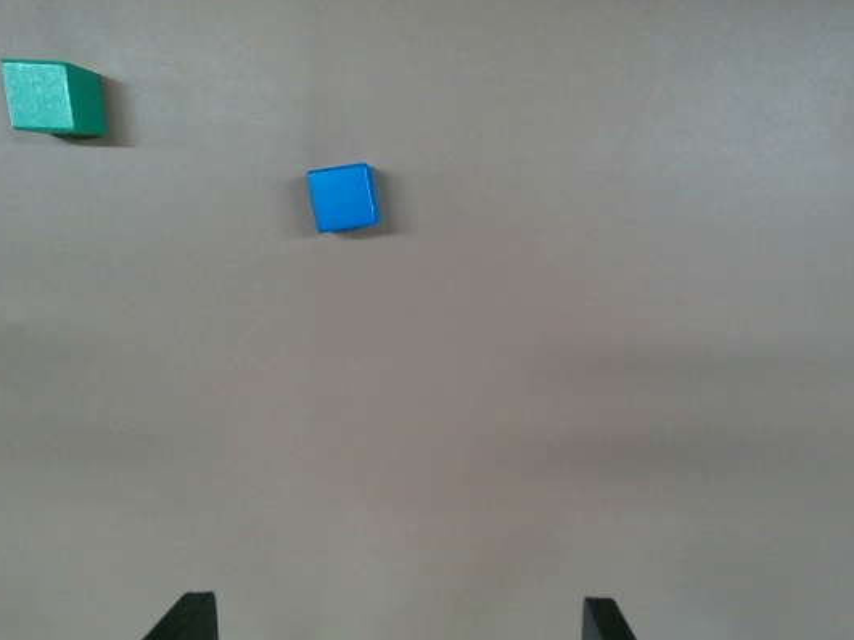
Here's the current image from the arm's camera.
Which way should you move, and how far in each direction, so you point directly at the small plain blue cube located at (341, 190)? Just 0.072m to the left and 0.178m up.
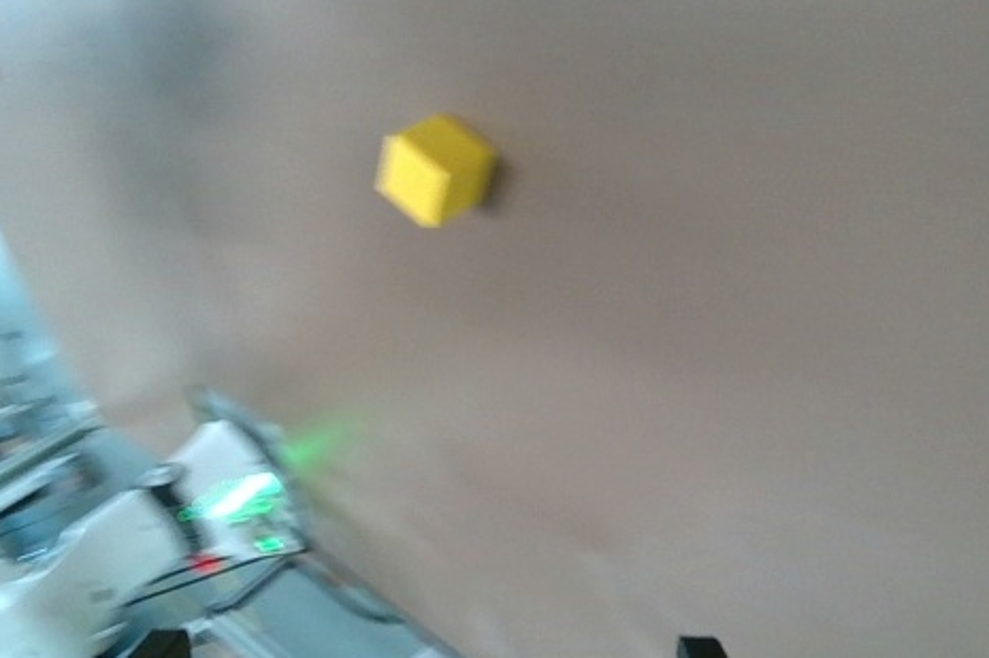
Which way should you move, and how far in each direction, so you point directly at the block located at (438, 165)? Just 0.024m to the left and 0.139m up.
